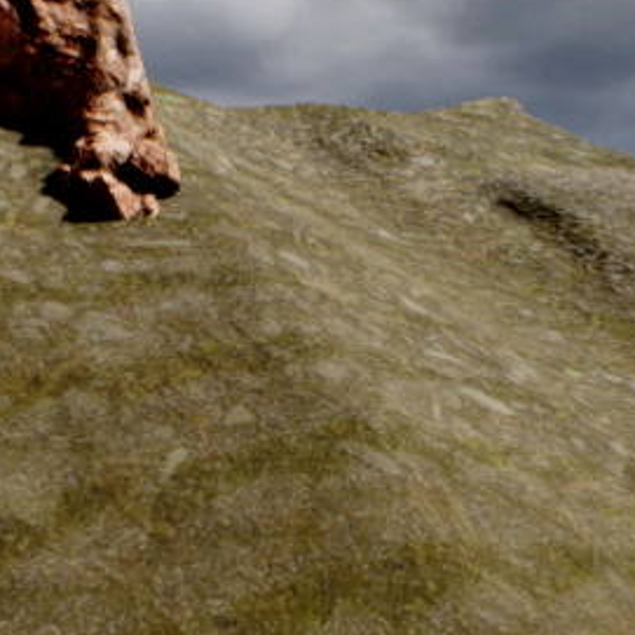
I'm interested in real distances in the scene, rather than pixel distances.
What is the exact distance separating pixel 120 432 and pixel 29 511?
242 cm

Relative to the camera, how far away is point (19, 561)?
37.3 ft

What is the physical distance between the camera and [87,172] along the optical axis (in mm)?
21302

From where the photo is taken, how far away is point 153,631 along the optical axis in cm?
1068

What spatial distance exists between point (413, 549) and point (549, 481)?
546cm

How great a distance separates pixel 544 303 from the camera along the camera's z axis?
31.2 metres

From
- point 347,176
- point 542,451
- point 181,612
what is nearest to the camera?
point 181,612

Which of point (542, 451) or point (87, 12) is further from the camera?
point (87, 12)

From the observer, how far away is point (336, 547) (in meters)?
12.4

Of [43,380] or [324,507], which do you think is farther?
[43,380]

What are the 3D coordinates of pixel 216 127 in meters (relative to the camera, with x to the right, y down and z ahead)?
(-5.55, -9.97, 42.74)

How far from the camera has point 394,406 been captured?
16.4 meters

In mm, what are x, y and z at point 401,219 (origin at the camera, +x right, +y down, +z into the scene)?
(3929, -4374, 36715)

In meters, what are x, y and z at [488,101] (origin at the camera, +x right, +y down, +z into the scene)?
(15.83, -19.43, 74.59)

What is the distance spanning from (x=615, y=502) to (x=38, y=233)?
50.7ft

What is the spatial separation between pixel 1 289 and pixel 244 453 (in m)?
7.05

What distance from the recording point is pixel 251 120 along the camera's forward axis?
1885 inches

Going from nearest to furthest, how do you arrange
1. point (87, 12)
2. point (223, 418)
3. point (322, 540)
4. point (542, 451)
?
point (322, 540) < point (223, 418) < point (542, 451) < point (87, 12)

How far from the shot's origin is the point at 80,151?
21825 mm

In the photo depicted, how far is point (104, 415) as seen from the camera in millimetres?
14340

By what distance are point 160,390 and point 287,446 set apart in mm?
2944

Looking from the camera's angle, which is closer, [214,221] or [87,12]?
[214,221]

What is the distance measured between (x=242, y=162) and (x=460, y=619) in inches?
1106
